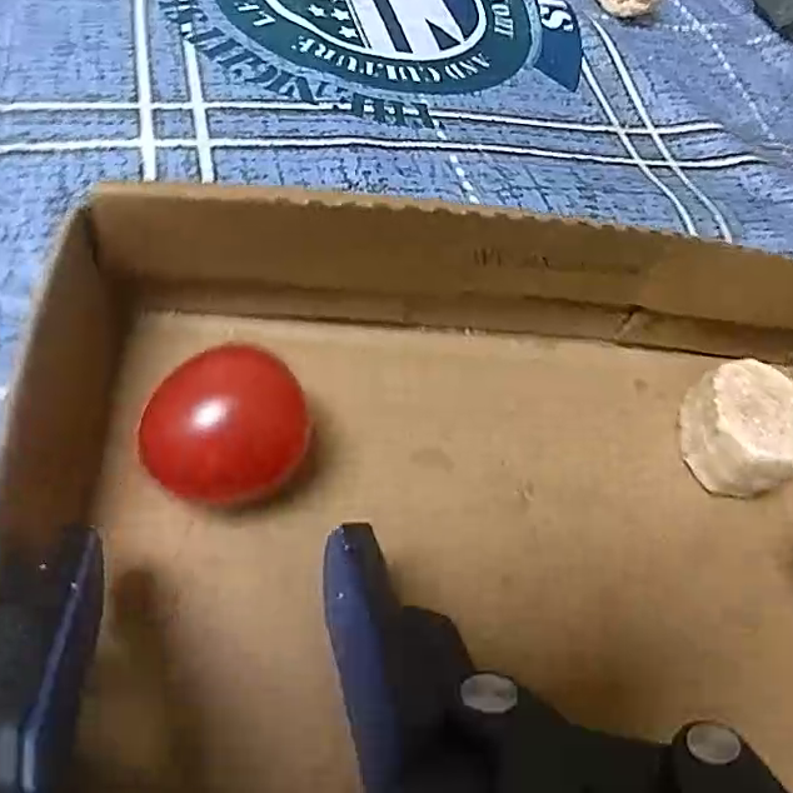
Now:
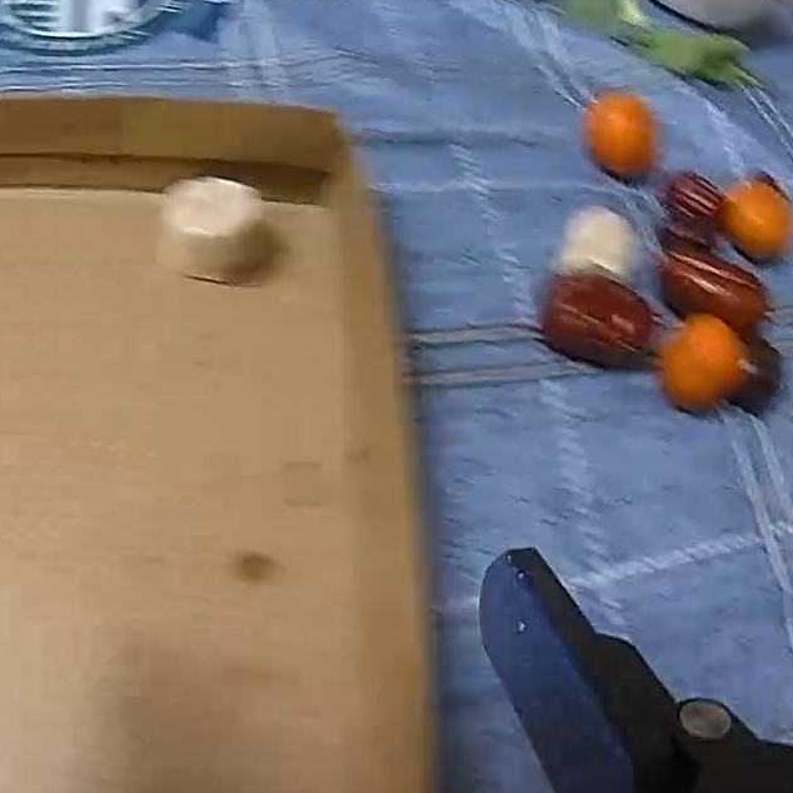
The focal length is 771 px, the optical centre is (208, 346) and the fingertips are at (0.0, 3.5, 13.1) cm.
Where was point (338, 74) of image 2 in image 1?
[725, 156]
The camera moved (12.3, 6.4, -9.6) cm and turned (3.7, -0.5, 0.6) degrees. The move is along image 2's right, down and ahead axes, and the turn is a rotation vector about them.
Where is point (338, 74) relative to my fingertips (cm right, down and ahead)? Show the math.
Match in image 1: (725, 156)
Lens distortion: too large to triangulate
Depth ≈ 31.3 cm
Right of the camera ≈ 5.6 cm
Down from the camera ≈ -11.7 cm
Offset = (right, down, depth) - fingertips = (5.6, -11.7, 31.3) - (0.0, 3.5, 13.1) = (5.6, -15.2, 18.2) cm
Between the fingers? no
